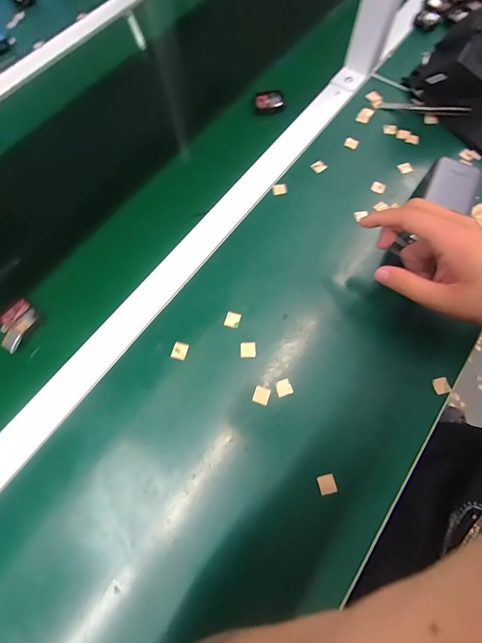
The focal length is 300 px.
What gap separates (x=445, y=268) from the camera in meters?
0.25

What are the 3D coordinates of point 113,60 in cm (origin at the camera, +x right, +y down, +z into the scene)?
(-27.8, -56.9, 65.3)

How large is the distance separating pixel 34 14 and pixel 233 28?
33.55 inches

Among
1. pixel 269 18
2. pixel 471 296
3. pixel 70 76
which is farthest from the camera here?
pixel 269 18

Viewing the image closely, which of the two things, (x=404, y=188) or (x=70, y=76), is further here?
(x=70, y=76)

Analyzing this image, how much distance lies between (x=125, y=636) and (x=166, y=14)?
970 mm

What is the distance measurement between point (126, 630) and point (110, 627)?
1.5 cm

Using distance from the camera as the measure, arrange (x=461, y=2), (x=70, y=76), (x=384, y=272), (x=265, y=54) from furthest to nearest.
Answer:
(x=265, y=54) → (x=70, y=76) → (x=461, y=2) → (x=384, y=272)

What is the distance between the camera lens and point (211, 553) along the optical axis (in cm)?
30.5

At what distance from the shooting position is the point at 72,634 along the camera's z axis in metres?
0.24

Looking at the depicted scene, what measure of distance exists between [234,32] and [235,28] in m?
0.01

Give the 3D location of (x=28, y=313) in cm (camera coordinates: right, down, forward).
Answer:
(-24.0, -0.9, 33.8)

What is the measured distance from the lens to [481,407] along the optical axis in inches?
41.56

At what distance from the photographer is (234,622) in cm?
26.2

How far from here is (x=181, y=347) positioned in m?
0.32

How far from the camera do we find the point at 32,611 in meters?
0.26

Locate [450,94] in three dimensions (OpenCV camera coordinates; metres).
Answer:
(0.282, -0.306, 0.403)

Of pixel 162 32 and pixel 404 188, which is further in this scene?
pixel 162 32

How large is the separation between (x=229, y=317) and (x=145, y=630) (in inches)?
10.82

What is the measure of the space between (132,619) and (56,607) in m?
0.07

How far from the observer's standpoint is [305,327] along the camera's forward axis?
12.94 inches

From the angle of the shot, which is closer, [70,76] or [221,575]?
[221,575]

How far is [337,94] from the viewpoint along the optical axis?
45.7 cm
